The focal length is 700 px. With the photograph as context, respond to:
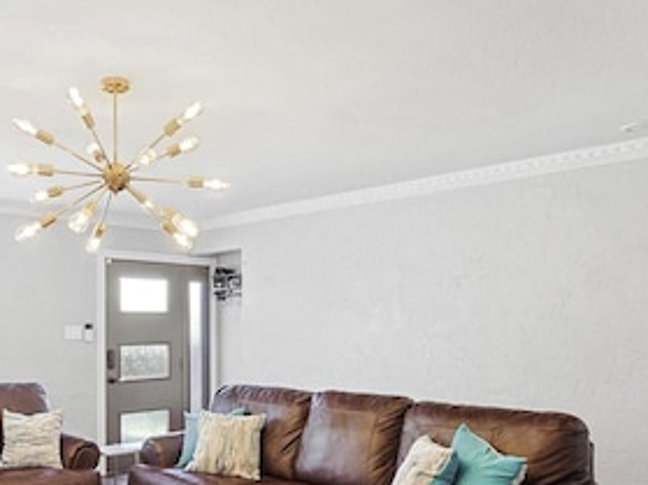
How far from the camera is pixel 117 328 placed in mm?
6190

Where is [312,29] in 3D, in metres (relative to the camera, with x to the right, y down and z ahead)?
(-0.06, -0.73, 2.57)

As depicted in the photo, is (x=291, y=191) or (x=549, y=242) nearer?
(x=549, y=242)

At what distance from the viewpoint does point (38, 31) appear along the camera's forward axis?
2390mm

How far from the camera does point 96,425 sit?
594 cm

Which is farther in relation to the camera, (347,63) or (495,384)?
(495,384)

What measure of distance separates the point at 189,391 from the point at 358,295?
2306 mm

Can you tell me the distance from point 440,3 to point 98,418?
485 cm

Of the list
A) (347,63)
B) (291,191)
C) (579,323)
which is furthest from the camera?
(291,191)

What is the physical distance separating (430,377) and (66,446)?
2593mm

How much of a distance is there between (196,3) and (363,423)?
241 cm

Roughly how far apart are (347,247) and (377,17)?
3265mm

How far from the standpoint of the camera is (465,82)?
3.25m

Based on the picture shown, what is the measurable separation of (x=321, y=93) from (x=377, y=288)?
97.2 inches

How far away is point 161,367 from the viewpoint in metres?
6.55

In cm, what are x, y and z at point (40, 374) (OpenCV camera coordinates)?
(-242, 112, 554)

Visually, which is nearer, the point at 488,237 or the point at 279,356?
the point at 488,237

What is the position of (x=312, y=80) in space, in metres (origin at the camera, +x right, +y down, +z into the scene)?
(-0.07, -0.67, 3.08)

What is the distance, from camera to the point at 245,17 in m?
2.43

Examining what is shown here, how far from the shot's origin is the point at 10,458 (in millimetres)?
3923

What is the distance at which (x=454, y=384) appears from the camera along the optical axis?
499cm

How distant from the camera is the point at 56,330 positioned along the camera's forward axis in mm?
5704

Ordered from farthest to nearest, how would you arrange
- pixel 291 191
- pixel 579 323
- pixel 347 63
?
pixel 291 191
pixel 579 323
pixel 347 63
